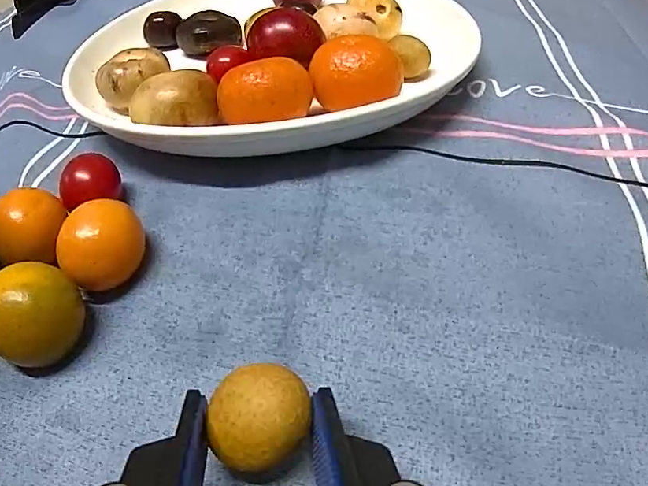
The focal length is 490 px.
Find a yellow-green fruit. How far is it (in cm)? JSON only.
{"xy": [257, 409], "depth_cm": 10.4}
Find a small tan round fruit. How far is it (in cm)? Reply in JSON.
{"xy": [375, 4], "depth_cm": 26.2}
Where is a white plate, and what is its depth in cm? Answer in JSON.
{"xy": [454, 39], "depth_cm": 24.5}
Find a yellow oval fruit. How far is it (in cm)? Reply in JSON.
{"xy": [30, 313], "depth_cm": 14.9}
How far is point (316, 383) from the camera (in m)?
0.146
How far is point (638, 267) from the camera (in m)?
0.150
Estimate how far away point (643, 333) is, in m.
0.133
